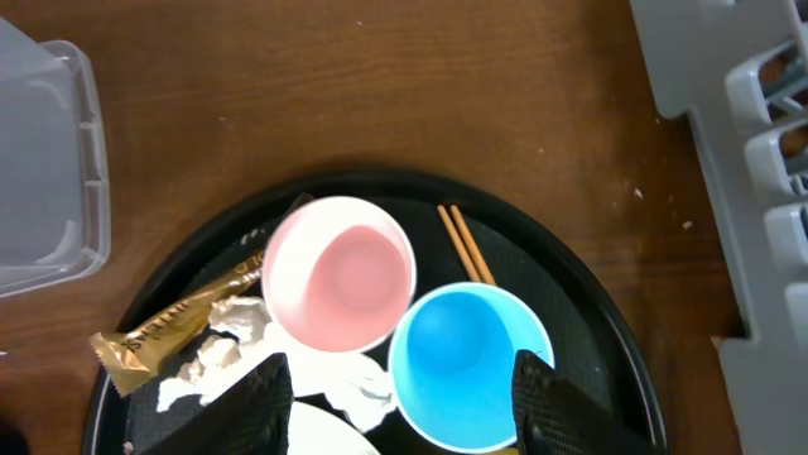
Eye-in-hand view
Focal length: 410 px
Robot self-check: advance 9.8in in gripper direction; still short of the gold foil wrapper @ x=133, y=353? No.
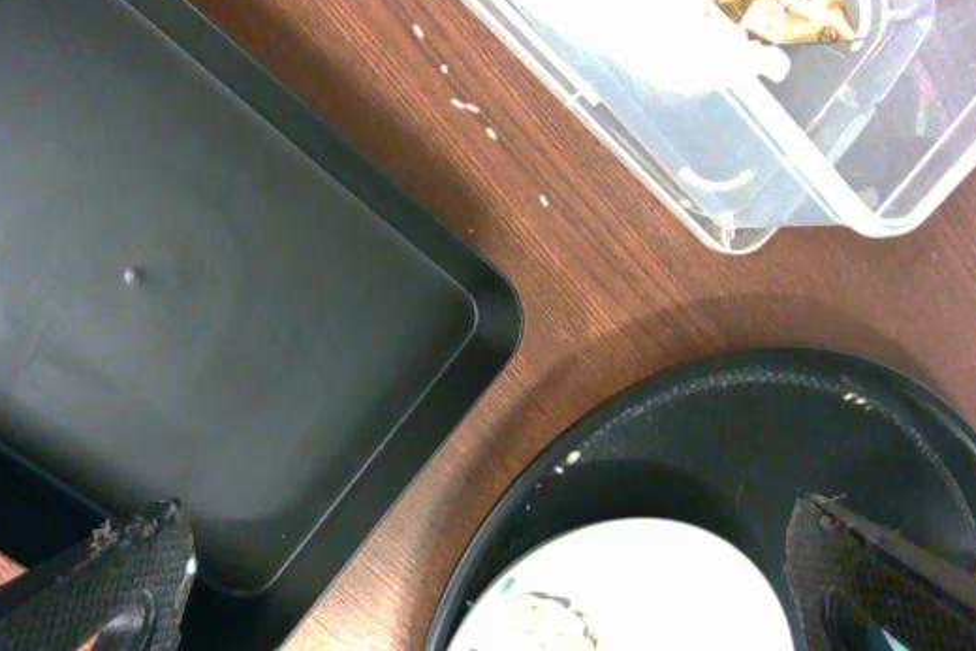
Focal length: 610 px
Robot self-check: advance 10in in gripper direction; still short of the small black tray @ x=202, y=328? No.
